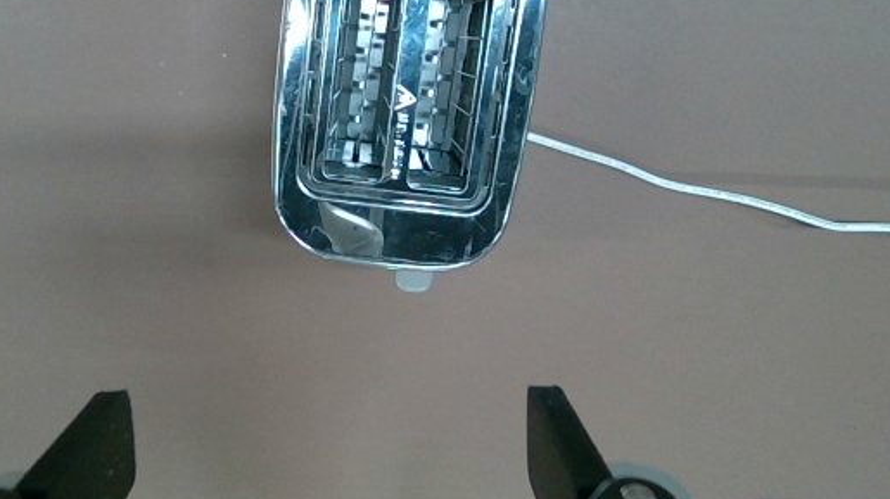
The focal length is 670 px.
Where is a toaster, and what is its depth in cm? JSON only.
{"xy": [413, 57], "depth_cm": 40.0}
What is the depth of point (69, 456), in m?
0.121
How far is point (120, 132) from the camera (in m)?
0.582
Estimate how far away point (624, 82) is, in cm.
57.5
